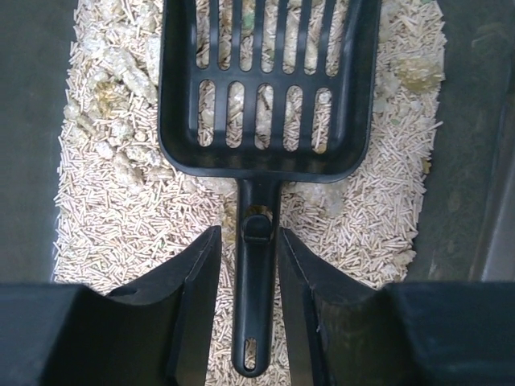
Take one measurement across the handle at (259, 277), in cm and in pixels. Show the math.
True span ≈ 2.0 cm
Edges: (235, 277), (274, 278)
Apparent span = √((274 - 235)² + (278 - 277)²) = 39 px
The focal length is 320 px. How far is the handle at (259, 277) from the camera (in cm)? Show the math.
Distance = focal length · true span / apparent span = 320 · 2.0 / 39 = 16.4 cm
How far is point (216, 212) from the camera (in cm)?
18.7
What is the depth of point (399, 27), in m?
0.173
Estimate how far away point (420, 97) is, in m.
0.175
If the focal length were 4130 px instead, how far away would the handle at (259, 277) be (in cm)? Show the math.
Distance = focal length · true span / apparent span = 4130 · 2.0 / 39 = 211.8 cm
